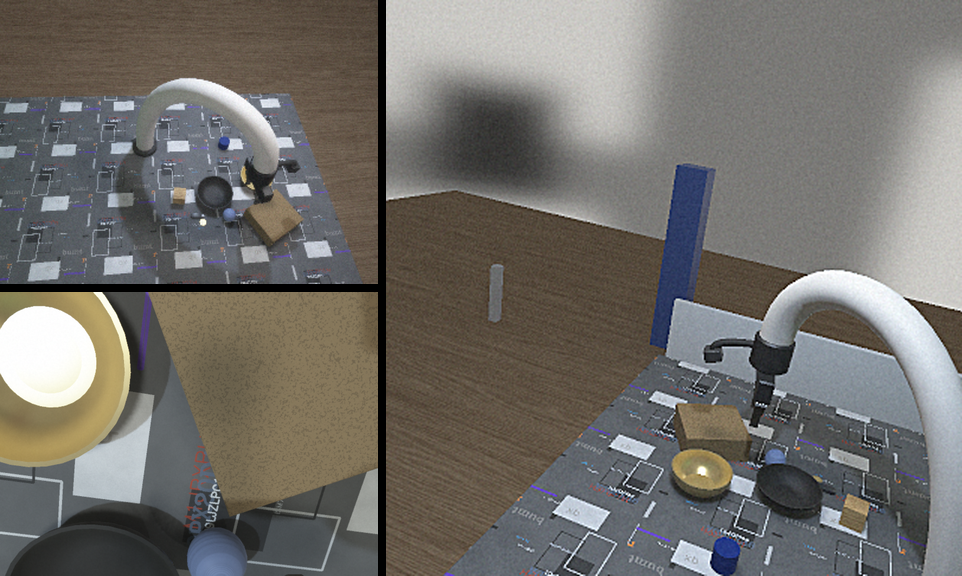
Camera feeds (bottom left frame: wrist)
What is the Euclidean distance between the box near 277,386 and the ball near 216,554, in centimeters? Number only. 11.3
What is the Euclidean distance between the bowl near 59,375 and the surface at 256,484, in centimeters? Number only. 13.5
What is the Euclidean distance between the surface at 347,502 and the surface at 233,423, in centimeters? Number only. 13.2
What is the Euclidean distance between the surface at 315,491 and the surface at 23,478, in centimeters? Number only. 20.6
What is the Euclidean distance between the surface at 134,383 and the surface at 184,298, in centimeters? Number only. 7.5
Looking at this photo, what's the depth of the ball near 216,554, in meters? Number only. 0.211
